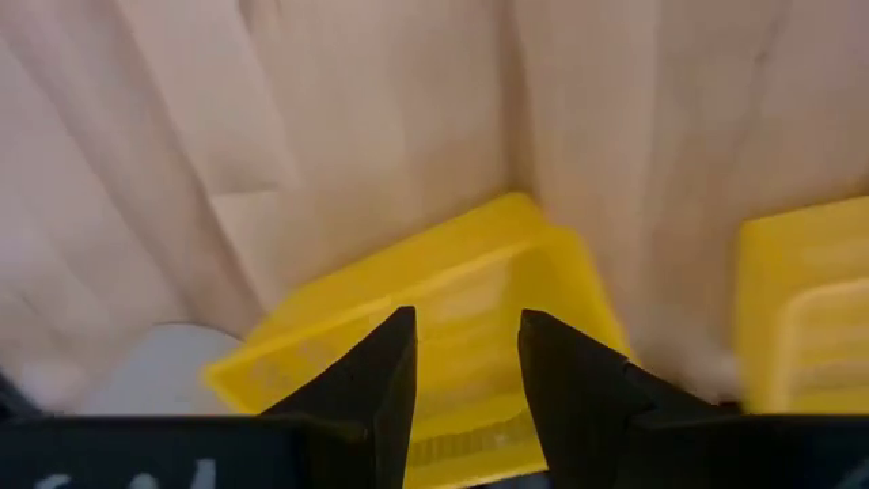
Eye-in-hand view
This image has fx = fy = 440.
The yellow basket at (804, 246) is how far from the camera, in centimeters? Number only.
16
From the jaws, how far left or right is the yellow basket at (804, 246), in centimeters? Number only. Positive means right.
+13
